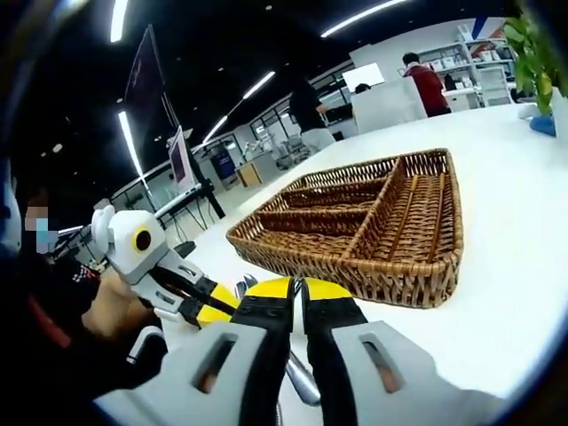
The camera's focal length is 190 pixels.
less depth (the surface at 358,80 vs the surface at 171,267): The surface at 171,267.
depth reading for the surface at 325,223: 0.26 meters.
straight-line distance the surface at 415,165 to the surface at 193,67: 3.66 meters.
nearer item, the surface at 220,227 vs the surface at 415,165: The surface at 415,165.
point-to-point distance the surface at 220,227–the surface at 171,267: 0.43 meters.
distance camera to the surface at 173,88: 2.56 meters.
